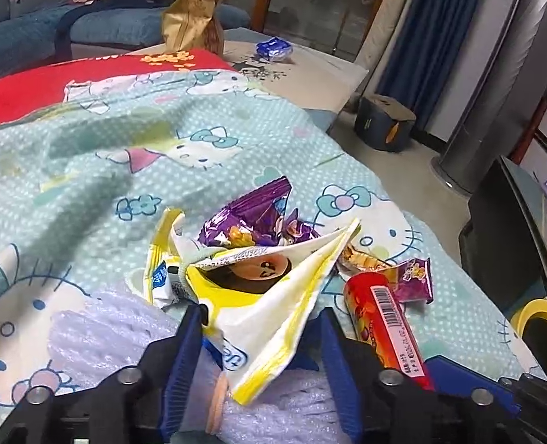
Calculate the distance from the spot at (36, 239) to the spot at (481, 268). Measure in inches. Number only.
47.3

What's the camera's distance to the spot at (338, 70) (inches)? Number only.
47.4

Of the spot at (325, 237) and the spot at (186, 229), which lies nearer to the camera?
spot at (325, 237)

